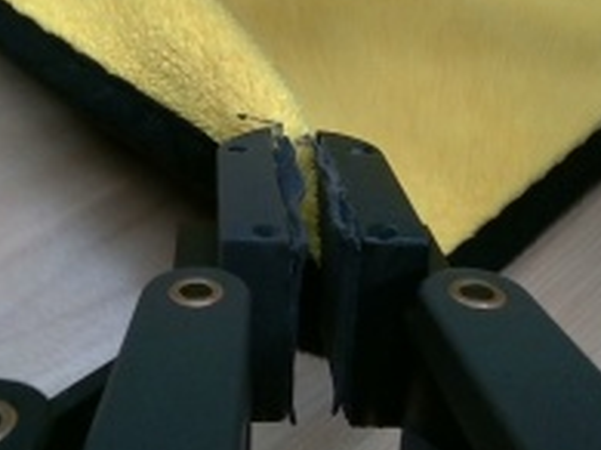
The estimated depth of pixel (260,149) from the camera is 10.3cm.
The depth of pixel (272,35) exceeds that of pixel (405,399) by 8.9cm.
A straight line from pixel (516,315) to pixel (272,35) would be 12.2cm long.
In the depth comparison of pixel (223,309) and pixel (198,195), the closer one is pixel (223,309).
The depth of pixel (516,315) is 7.4cm.
